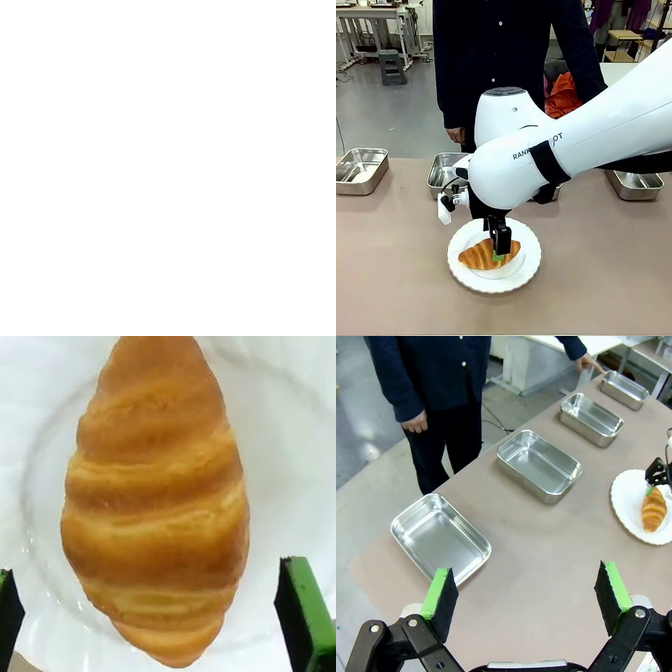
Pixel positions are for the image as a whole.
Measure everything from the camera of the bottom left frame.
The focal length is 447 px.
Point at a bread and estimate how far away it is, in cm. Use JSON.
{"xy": [155, 487], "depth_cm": 13.6}
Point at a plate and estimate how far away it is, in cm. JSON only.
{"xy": [334, 434], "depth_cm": 15.7}
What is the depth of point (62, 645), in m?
0.209
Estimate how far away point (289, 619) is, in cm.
11.6
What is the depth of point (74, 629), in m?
0.205
